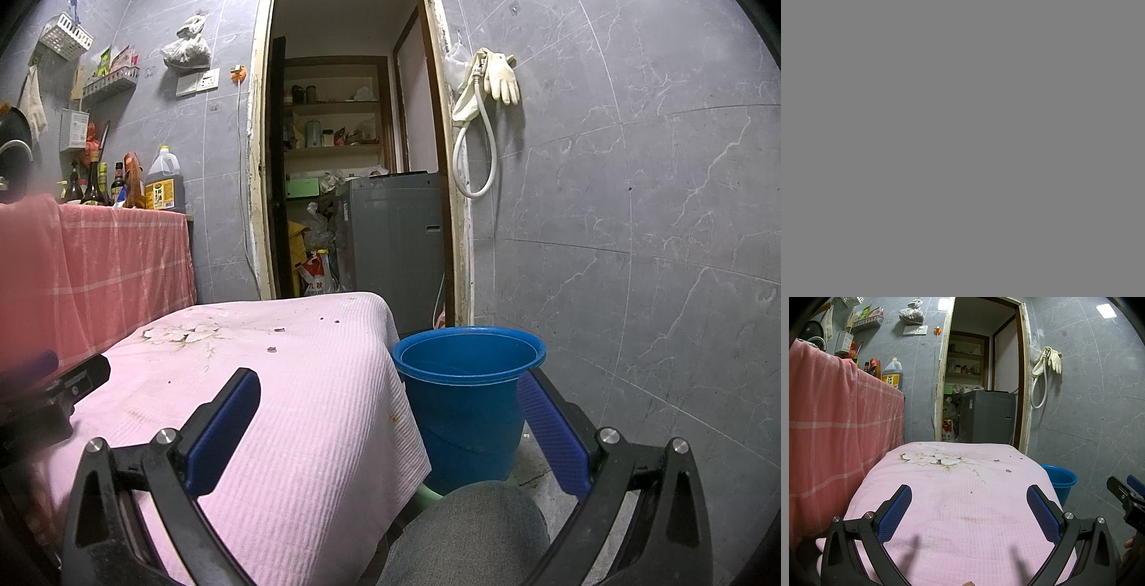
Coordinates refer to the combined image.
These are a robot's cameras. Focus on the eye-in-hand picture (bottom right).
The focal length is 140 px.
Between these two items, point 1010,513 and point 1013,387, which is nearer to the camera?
point 1010,513

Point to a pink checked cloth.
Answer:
(833, 421)

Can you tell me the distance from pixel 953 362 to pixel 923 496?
2235 mm

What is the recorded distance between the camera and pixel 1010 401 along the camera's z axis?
1.355m

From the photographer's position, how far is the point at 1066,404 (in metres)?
0.736

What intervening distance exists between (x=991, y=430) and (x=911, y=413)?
0.820 metres

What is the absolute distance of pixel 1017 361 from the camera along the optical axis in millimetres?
1275

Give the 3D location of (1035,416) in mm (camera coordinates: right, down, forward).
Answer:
(574, -250, 1025)

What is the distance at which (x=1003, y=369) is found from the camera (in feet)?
5.245

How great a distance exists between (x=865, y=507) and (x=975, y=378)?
2287mm

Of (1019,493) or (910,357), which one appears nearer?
(1019,493)

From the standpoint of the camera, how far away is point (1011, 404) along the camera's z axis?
1.366 metres

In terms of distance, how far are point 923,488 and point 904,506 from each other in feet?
0.450

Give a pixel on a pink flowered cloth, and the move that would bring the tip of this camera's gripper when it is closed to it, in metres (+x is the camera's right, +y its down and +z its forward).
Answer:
(958, 510), offset (-0.012, 0.054, 0.045)

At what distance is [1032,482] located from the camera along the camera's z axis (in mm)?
255

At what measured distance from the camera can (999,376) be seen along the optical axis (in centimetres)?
176.1

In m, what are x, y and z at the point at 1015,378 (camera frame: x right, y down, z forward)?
(0.550, -0.793, 1.371)

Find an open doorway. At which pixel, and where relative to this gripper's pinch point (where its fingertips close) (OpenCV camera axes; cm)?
[982, 385], offset (24.9, -103.3, 193.5)

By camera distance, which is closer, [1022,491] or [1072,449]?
[1022,491]

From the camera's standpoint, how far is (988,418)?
1318 mm
